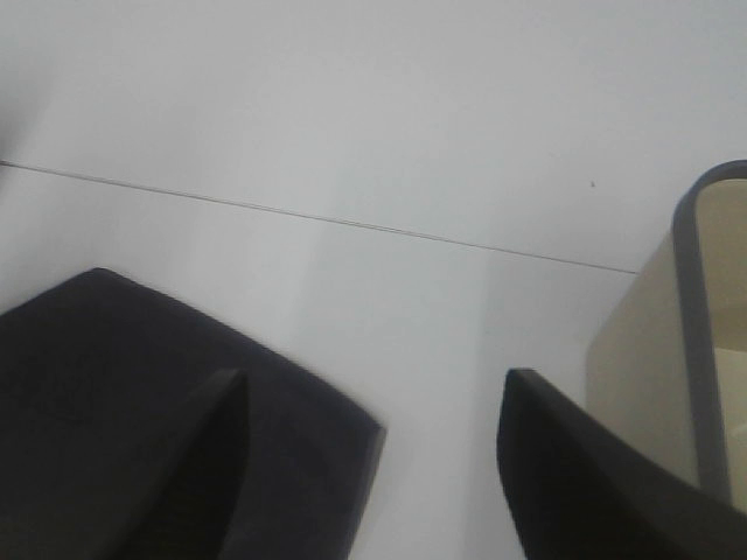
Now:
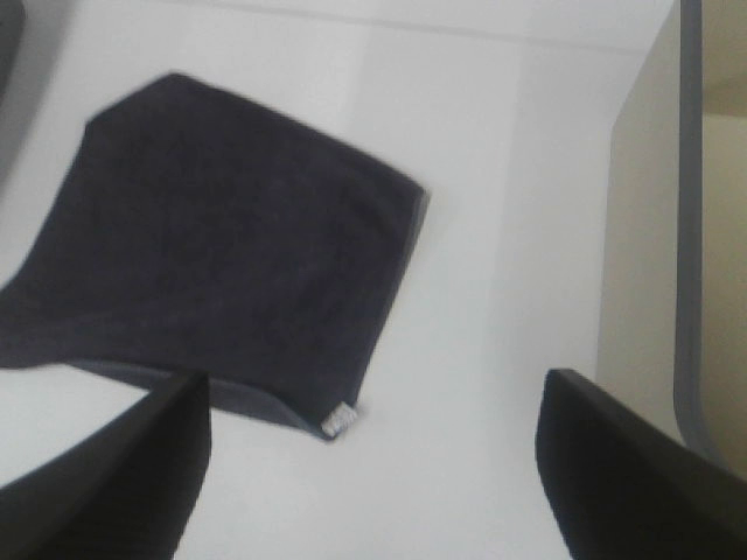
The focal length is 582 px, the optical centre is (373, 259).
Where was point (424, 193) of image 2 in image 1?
[379, 428]
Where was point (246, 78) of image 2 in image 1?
[182, 279]
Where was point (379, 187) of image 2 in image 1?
[327, 419]
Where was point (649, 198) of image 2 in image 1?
hidden
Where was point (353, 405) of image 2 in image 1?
out of view
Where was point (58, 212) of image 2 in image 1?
out of view
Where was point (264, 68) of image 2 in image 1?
[203, 268]
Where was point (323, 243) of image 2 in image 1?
[255, 493]
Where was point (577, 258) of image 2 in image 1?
hidden
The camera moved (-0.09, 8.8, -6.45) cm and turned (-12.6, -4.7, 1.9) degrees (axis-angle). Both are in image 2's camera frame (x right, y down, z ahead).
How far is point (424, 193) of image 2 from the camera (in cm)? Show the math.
Same point in image 1: (379, 428)
Lens distortion: small
With the camera's turn undone = (379, 428) rotated by (12.6, 4.7, -1.9) degrees = (429, 295)
Parallax in y = 295 − 193 = 102 px
Pixels from centre = 295 − 259 = 36 px
Depth = (focal length × move down − pixels from centre × move ahead) / parallax = (582 × 8.8 − 36 × (-6.45)) / 102 = (5121.6 − (-232.2)) / 102 = 5353.8 / 102 = 52.5 cm
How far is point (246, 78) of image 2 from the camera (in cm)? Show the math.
Same point in image 1: (182, 279)
Lens distortion: small
With the camera's turn undone = (182, 279) rotated by (12.6, 4.7, -1.9) degrees = (230, 156)
Parallax in y = 156 − 78 = 78 px
Pixels from centre = 156 − 259 = -103 px
Depth = (focal length × move down − pixels from centre × move ahead) / parallax = (582 × 8.8 − (-103) × (-6.45)) / 78 = (5121.6 − 664.35) / 78 = 4457.25 / 78 = 57.1 cm
